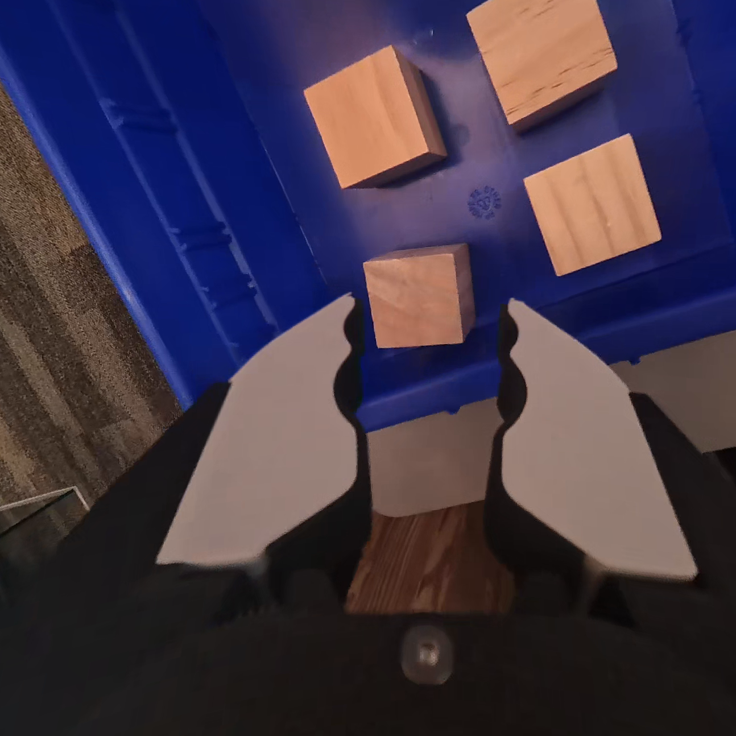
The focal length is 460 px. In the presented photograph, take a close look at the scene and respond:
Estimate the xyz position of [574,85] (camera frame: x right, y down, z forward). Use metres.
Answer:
(0.071, -0.096, 0.141)

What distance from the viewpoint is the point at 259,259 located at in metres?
0.207

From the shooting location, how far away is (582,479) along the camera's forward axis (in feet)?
0.233

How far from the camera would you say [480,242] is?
0.206 meters

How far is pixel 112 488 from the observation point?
0.257 feet

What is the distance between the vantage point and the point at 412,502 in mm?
277

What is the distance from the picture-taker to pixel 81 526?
7.3cm

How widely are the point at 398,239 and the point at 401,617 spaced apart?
0.191 m

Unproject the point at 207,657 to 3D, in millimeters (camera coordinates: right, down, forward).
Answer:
(-16, 30, 53)

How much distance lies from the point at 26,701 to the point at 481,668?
1.89 inches

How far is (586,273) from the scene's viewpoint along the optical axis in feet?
0.637

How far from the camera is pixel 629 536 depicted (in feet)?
0.204

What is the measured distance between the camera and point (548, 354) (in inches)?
3.85

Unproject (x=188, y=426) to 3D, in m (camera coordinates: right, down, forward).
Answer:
(-0.031, 0.010, 0.088)
